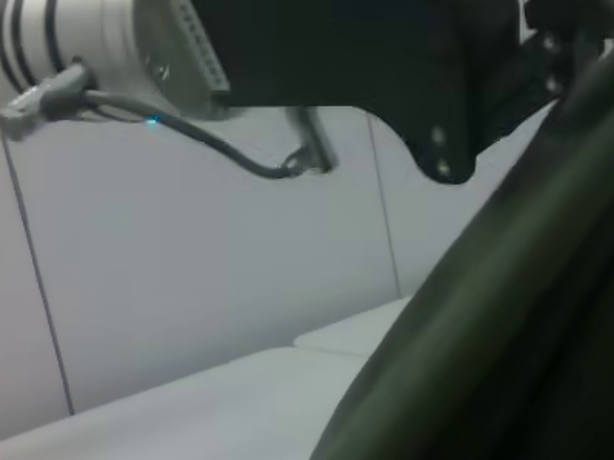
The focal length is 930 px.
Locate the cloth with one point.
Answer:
[605, 405]

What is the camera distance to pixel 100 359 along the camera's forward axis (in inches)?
35.96

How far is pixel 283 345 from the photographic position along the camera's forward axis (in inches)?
39.77

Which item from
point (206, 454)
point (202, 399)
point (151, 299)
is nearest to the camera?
point (206, 454)

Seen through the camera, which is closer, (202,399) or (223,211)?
(202,399)

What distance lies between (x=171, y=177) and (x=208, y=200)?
0.151 ft

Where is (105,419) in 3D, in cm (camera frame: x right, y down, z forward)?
(-17.3, 16.3, 80.2)

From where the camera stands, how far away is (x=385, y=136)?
1059mm

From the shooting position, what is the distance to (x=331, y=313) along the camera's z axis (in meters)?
1.039

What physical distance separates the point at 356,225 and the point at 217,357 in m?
0.218

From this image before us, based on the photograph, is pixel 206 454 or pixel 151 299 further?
pixel 151 299

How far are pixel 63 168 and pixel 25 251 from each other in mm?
85

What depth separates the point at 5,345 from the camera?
869 millimetres

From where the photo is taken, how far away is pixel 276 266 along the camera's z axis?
3.291ft

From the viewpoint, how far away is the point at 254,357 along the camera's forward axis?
91.5 centimetres

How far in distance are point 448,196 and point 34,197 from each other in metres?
0.481

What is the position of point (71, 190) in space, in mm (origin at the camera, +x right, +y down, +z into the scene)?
(-222, -37, 893)

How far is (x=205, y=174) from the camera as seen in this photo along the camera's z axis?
3.143ft
